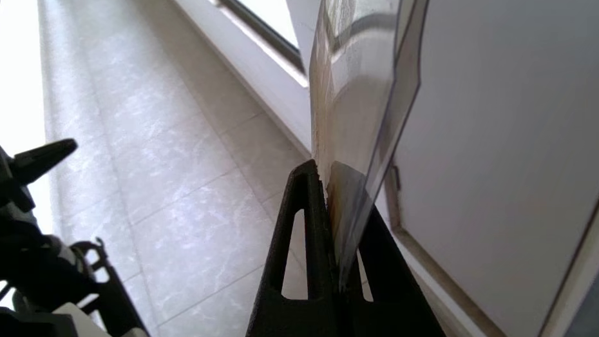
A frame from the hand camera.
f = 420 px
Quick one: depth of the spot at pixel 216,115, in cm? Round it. 231 centimeters
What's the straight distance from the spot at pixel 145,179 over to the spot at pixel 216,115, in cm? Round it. 52 centimeters
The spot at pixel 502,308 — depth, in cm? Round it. 99 centimeters
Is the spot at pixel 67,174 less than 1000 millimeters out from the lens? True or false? false
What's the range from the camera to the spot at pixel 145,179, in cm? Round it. 211 centimeters
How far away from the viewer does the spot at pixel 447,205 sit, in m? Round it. 0.97 meters
